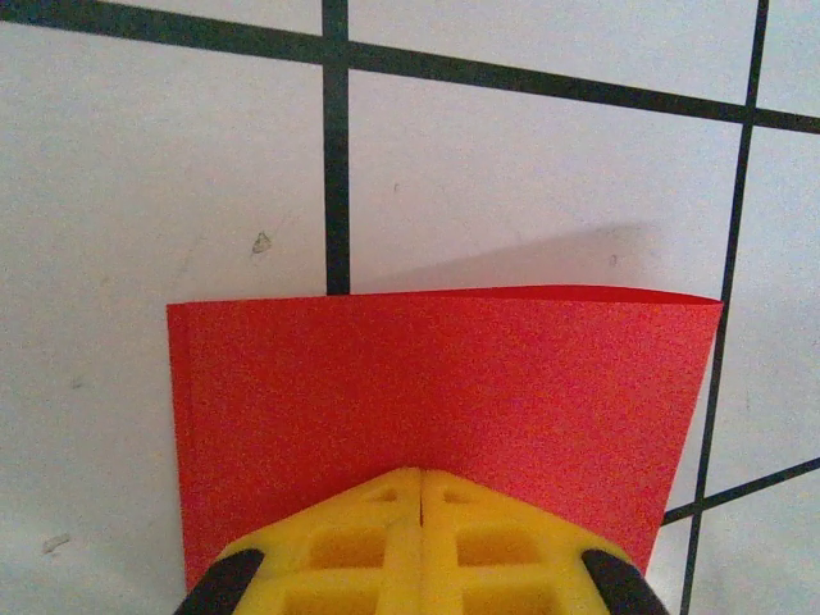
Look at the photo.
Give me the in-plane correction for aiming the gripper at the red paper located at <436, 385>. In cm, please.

0.3 cm right; 2.4 cm up

